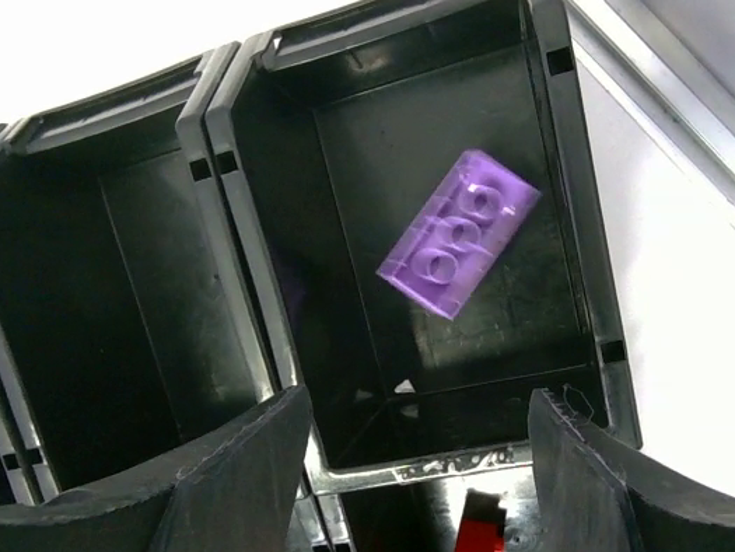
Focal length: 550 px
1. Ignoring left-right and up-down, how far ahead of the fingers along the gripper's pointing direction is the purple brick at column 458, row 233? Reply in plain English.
The gripper's remaining advance to be level with the purple brick at column 458, row 233 is 8.9 cm.
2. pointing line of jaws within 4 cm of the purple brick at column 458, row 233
yep
